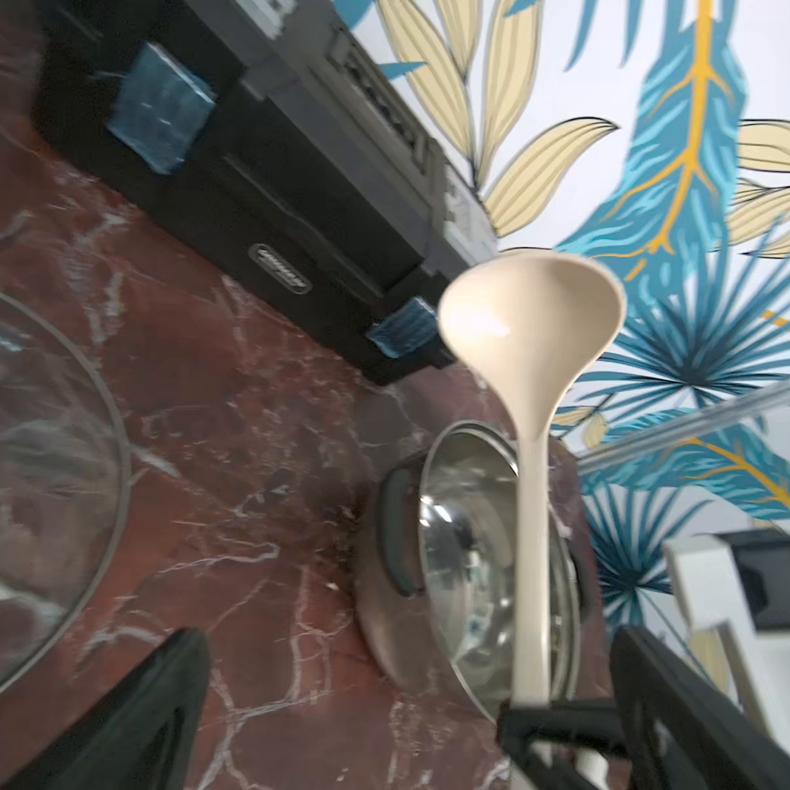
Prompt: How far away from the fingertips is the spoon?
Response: 18.3cm

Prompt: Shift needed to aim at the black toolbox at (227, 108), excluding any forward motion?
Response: Left 12.5cm; up 11.5cm

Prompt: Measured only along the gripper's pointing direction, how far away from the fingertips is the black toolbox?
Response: 29.4cm

